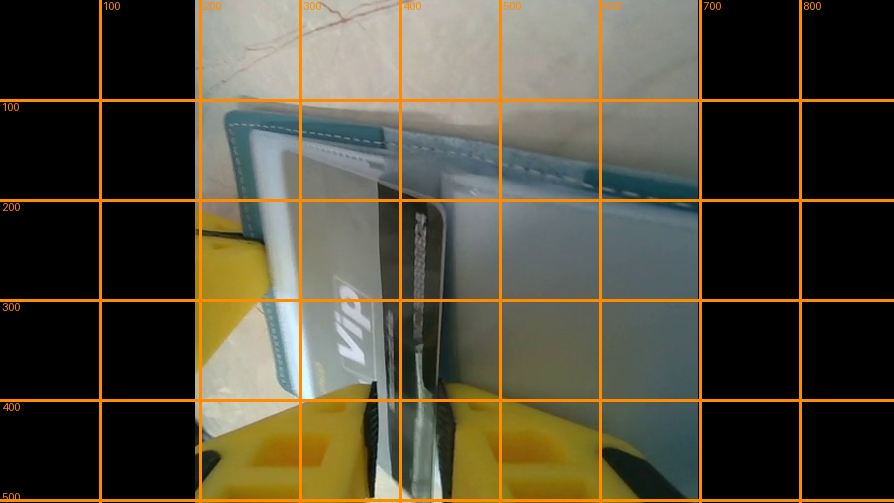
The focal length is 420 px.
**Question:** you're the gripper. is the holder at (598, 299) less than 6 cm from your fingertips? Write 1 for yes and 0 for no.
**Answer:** 1

